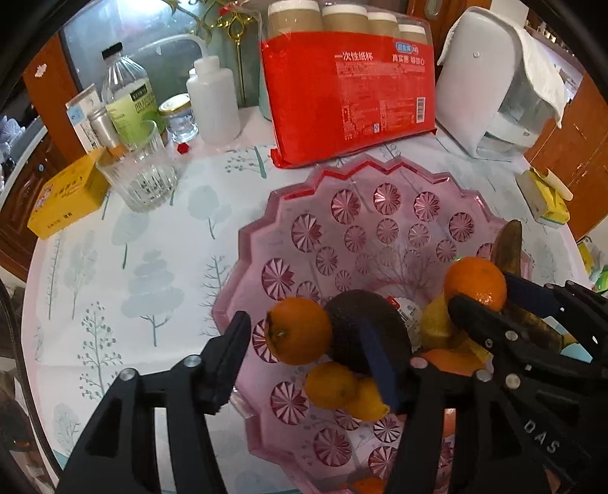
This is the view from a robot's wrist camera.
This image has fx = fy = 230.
Q1. Tell me if the spot at pixel <428, 219> is farther away than the lemon @ <367, 399>.
A1. Yep

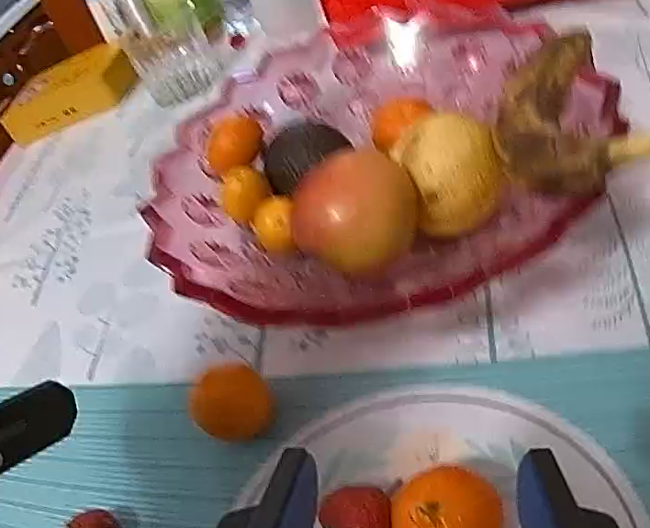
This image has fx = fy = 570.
Q2. Tell me if the mandarin @ <447, 516> is farther away than the spot at pixel <228, 320>.
A2. Nope

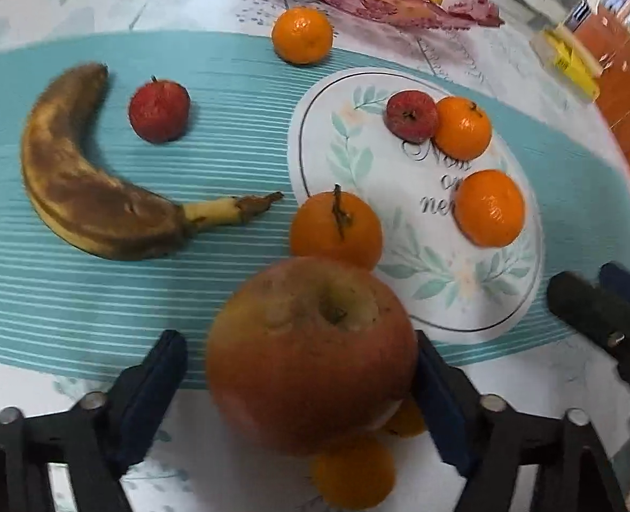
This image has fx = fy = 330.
Q3. Tell me if the spot at pixel <129, 285> is farther away than the apple @ <310, 355>.
A3. Yep

